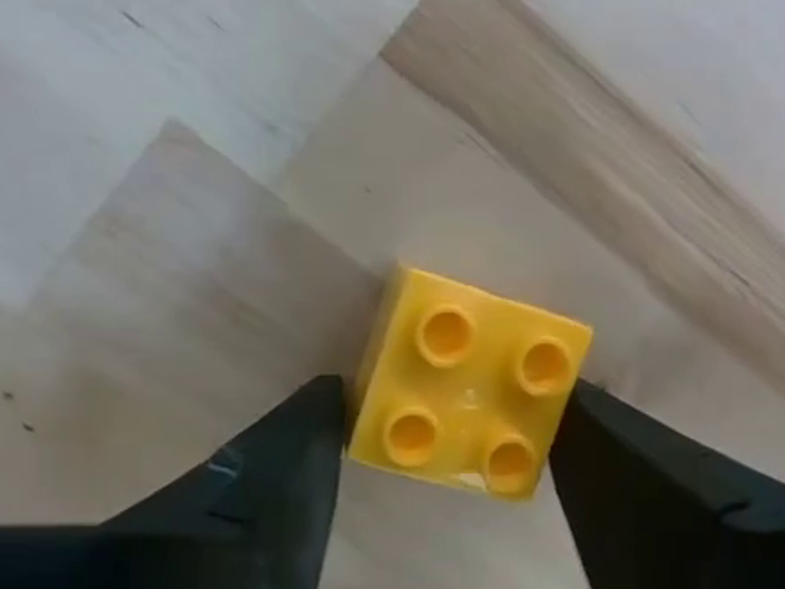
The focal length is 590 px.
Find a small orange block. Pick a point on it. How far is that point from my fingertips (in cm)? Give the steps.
Where the fingertips would meet: pixel (457, 402), depth ≈ 10.9 cm
Small orange block: pixel (468, 371), depth ≈ 8.9 cm
Ahead = object depth - fingertip depth = 8.9 - 10.9 = -2.0 cm
Right of the fingertips ≈ 0.0 cm
Down from the fingertips ≈ -0.8 cm
Distance = √(ahead² + right² + down²) = √((-2.0)² + 0.0² + (-0.8)²) = 2.2 cm
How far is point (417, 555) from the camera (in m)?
0.112
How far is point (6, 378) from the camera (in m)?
0.096
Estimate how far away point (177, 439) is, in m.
0.102
